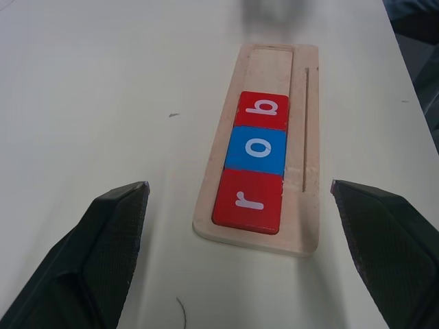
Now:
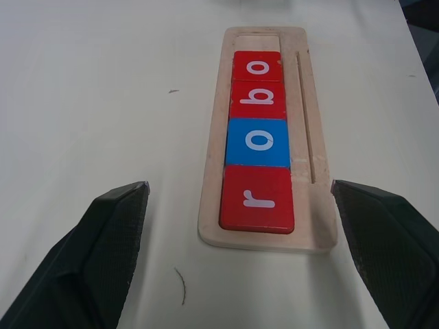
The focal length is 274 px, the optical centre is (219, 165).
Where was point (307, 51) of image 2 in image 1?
[317, 68]
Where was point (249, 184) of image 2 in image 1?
[243, 187]
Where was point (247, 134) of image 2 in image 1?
[248, 141]
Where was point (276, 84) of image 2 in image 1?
[282, 97]
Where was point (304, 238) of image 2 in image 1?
[288, 240]
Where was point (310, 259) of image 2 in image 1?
[292, 260]
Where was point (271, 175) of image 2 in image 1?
[264, 181]
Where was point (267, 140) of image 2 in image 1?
[266, 148]
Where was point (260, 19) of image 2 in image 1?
[277, 34]
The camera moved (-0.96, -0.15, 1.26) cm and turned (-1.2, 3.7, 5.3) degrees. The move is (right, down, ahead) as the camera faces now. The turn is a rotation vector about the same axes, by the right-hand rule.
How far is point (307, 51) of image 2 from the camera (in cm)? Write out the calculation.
Match in image 1: (317, 68)
Lens distortion: small
With the camera's turn undone = (317, 68) rotated by (1.2, -3.7, -5.3) degrees = (289, 56)
Shift in x = 289 - 307 = -18 px
Pixels from centre = 289 - 219 = 70 px
Depth = (focal length * move right - pixels from centre * move ahead) / shift = (274 * (-0.96) - 70 * 1.26) / (-18) = (-263.04 - 88.2) / (-18) = -351.24 / (-18) = 19.5 cm
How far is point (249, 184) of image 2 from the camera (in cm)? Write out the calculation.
Match in image 1: (243, 187)
Lens distortion: small
With the camera's turn undone = (243, 187) rotated by (1.2, -3.7, -5.3) degrees = (227, 180)
Shift in x = 227 - 249 = -22 px
Pixels from centre = 227 - 219 = 8 px
Depth = (focal length * move right - pixels from centre * move ahead) / shift = (274 * (-0.96) - 8 * 1.26) / (-22) = (-263.04 - 10.08) / (-22) = -273.12 / (-22) = 12.4 cm
